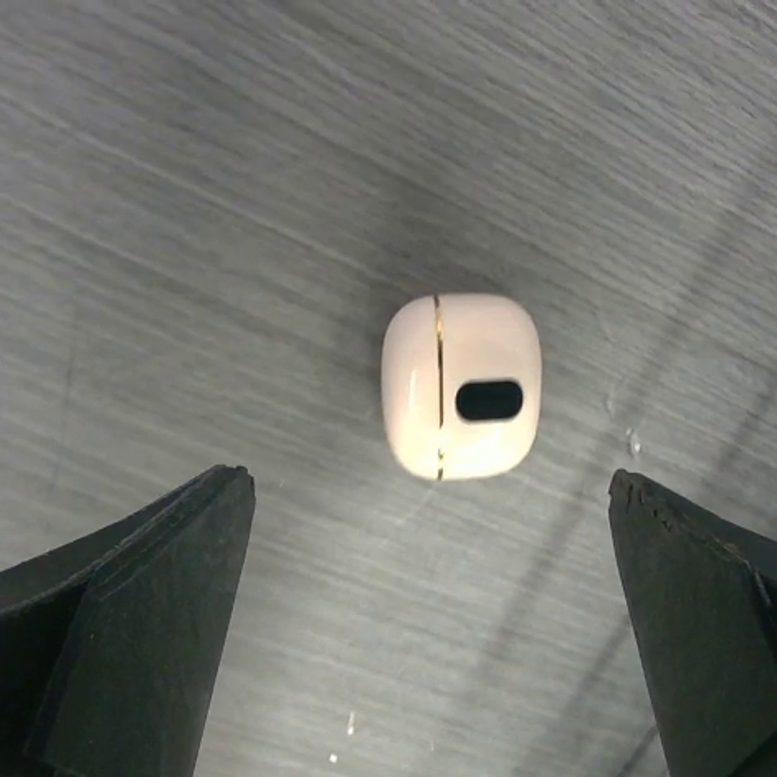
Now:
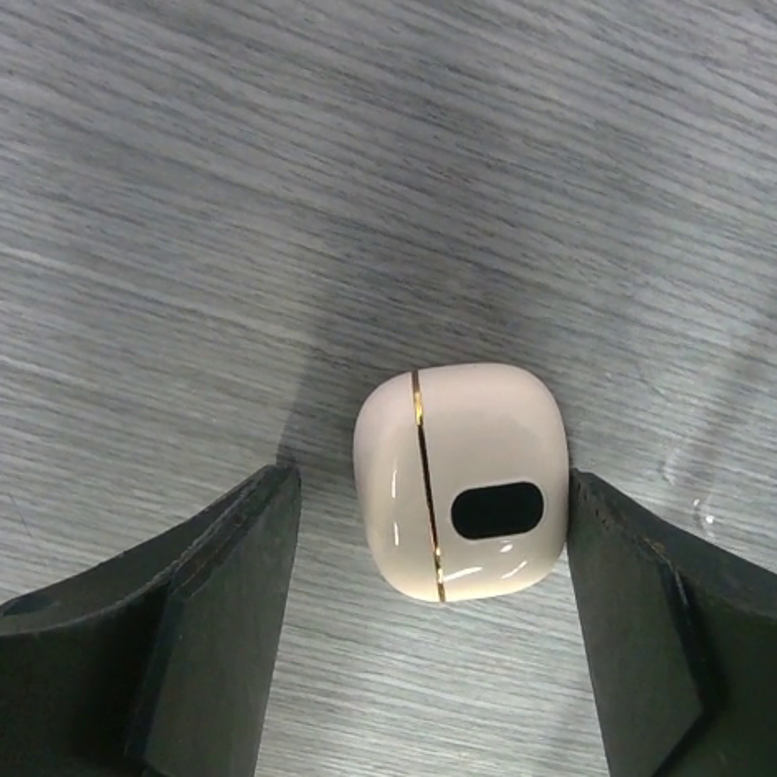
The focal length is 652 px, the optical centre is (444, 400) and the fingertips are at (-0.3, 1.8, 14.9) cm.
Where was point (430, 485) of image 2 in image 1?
[442, 379]
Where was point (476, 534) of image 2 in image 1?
[473, 417]
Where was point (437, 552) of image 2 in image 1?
[440, 444]
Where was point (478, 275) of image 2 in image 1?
[488, 231]
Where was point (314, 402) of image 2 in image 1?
[353, 315]
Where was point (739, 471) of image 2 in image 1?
[662, 410]
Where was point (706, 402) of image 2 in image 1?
[642, 352]
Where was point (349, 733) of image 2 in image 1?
[334, 608]
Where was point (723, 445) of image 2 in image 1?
[651, 387]
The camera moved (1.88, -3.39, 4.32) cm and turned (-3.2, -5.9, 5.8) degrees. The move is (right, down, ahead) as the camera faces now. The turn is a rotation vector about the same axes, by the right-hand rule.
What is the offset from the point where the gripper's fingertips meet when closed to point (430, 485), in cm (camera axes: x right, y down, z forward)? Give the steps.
In image 1: (442, 379)
Lens distortion: small
Corrected for the turn = (442, 379) rotated by (3.2, 5.9, -5.8) degrees = (505, 339)
Shift in y = 339 - 485 = -146 px
Pixels from centre = 339 - 400 = -61 px
Depth = (focal length * move down - pixels from centre * move ahead) / shift = (652 * (-3.39) - (-61) * 4.32) / (-146) = (-2210.28 - (-263.52)) / (-146) = -1946.76 / (-146) = 13.3 cm
Right of the camera = (x - centre x) * depth / focal length = (430 - 444) * 13.3 / 652 = -0.3 cm
Down from the camera = (y - centre y) * depth / focal length = (485 - 400) * 13.3 / 652 = 1.7 cm
Offset = (right, down, depth) - fingertips = (-0.3, 1.7, 13.3) - (-0.3, 1.8, 14.9) = (0.0, -0.1, -1.6) cm
Is that point where the fingertips would close? maybe
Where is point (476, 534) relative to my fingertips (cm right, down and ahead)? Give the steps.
In image 1: (473, 417)
Lens distortion: small
Corrected for the turn = (473, 417) rotated by (3.2, 5.9, -5.8) degrees = (540, 374)
Shift in y = 374 - 534 = -160 px
Pixels from centre = 374 - 400 = -26 px
Depth = (focal length * move down - pixels from centre * move ahead) / shift = (652 * (-3.39) - (-26) * 4.32) / (-160) = (-2210.28 - (-112.32)) / (-160) = -2097.96 / (-160) = 13.1 cm
Right of the camera = (x - centre x) * depth / focal length = (476 - 444) * 13.1 / 652 = 0.6 cm
Down from the camera = (y - centre y) * depth / focal length = (534 - 400) * 13.1 / 652 = 2.7 cm
Offset = (right, down, depth) - fingertips = (0.6, 2.7, 13.1) - (-0.3, 1.8, 14.9) = (0.9, 0.9, -1.8) cm
Is that point where the fingertips would close? yes
